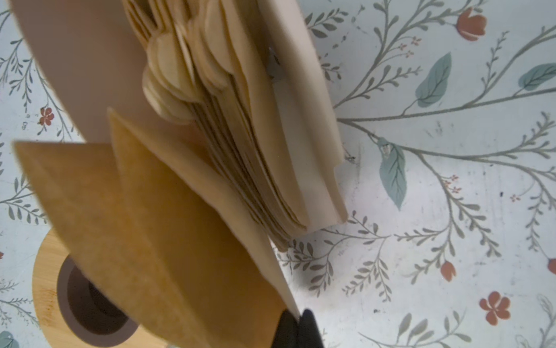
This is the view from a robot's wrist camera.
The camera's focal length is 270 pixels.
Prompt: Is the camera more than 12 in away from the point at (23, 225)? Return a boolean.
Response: False

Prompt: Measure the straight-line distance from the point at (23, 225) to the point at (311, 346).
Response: Around 9.7 in.

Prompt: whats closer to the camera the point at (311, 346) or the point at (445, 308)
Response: That's the point at (311, 346).

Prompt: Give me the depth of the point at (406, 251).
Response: Approximately 6.1 in.

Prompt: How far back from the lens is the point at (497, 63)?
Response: The point at (497, 63) sits about 5.6 in away.

